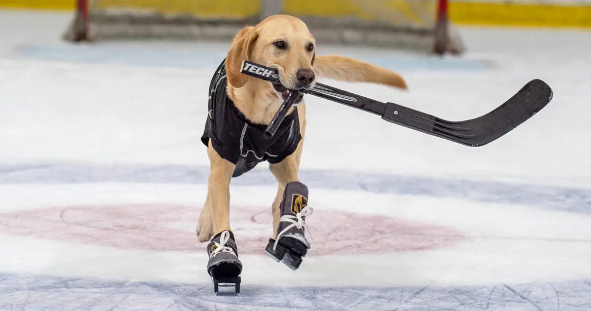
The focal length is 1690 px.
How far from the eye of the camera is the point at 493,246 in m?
5.82

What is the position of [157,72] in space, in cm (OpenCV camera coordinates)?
(-107, -64, 1309)

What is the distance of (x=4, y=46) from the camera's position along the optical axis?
15.0 metres

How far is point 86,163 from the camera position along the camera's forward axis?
795cm

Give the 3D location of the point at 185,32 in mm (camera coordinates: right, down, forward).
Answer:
(-1054, -1176, 16172)

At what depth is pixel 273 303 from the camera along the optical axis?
452 centimetres

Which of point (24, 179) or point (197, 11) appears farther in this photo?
point (197, 11)

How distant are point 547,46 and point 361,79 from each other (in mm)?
12082

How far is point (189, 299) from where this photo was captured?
455 centimetres

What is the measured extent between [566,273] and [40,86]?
276 inches

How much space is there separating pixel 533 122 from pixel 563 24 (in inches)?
407

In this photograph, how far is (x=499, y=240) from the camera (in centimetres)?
597

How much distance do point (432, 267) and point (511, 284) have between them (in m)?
0.37

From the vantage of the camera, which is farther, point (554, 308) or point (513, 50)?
point (513, 50)

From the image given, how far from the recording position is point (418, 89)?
12375 mm

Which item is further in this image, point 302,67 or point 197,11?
point 197,11

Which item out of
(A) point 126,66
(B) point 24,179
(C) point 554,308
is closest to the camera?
(C) point 554,308

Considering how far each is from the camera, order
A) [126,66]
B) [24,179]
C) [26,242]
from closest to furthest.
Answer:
[26,242], [24,179], [126,66]

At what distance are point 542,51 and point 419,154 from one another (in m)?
8.40

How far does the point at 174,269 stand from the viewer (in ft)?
16.7

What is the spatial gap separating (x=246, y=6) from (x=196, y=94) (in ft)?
16.1

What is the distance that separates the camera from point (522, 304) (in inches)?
181

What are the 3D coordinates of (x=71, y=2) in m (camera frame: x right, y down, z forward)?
(-2.75, -1.88, 20.78)
